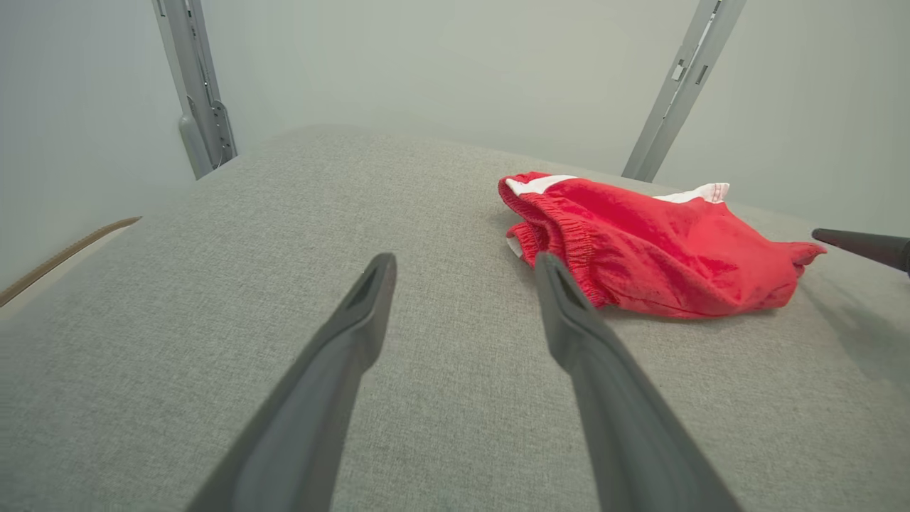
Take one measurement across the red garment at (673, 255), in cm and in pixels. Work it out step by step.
Actual size ≈ 23.7 cm
Edges: (509, 229), (799, 275)
Apparent size = √((799 − 509)² + (275 − 229)²) = 294 px
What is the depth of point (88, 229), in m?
0.53
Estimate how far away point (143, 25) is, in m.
0.57
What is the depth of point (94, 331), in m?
0.21
